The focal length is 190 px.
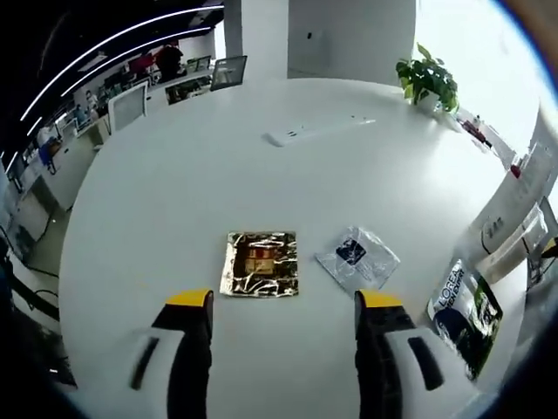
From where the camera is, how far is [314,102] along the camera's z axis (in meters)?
0.446

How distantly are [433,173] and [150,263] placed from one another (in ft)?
1.444

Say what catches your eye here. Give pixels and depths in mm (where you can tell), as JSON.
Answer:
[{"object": "table", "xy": [261, 175], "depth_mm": 228}, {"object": "plant", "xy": [427, 80]}, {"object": "clear sachet", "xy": [357, 257]}, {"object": "green pouch", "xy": [465, 314]}, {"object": "white strip", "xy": [318, 130], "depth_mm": 318}, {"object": "gold packet", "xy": [260, 264], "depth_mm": 151}]

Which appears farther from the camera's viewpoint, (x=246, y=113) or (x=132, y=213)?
(x=246, y=113)

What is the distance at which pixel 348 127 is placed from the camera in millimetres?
336

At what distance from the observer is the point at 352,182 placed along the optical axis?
0.721ft

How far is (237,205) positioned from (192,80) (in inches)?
91.49

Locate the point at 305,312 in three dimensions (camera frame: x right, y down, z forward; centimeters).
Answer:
(1.8, 7.8, 12.4)

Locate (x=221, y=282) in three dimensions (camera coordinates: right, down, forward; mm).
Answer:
(-50, 60, 139)

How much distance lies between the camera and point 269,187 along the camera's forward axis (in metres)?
0.213

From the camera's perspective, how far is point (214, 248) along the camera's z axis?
0.161 m

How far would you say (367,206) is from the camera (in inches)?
7.62

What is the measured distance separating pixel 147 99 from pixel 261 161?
1919 millimetres

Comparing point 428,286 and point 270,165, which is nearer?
point 428,286

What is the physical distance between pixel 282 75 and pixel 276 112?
2.616 m

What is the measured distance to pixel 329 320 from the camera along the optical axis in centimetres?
11.9

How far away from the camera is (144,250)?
0.154 meters

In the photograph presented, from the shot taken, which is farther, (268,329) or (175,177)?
(175,177)
